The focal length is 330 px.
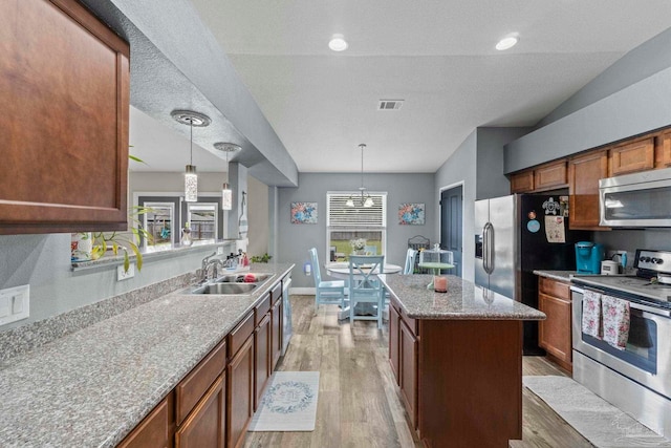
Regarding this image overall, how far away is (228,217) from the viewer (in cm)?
356

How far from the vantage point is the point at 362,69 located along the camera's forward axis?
309 centimetres

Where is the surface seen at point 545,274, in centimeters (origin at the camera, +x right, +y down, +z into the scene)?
(207, 50, 325)

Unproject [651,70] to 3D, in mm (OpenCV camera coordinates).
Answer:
(2714, -1314, 2832)

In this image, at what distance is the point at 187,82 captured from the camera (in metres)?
1.59

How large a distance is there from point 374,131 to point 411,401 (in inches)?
132

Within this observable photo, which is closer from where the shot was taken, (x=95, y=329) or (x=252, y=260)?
(x=95, y=329)

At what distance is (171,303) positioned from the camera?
6.30 feet

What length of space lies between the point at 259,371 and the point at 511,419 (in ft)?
5.22

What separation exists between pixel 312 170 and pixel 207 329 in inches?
198

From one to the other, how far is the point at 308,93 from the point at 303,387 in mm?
2862

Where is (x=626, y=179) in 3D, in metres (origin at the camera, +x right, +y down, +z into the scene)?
(2.32, -0.35, 2.62)

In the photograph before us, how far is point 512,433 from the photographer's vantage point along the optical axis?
190 cm

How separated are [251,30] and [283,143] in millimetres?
2346

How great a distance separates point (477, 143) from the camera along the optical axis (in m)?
4.30

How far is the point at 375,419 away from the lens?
7.65ft

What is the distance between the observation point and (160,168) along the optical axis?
20.3ft

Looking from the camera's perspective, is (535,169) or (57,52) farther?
(535,169)

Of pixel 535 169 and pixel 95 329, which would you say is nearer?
pixel 95 329

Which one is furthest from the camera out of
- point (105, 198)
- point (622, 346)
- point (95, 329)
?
point (622, 346)

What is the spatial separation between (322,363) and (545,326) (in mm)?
2275

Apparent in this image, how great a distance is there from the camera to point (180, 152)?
17.9 ft

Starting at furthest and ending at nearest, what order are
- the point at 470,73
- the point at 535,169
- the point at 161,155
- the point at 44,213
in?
the point at 161,155 > the point at 535,169 > the point at 470,73 > the point at 44,213
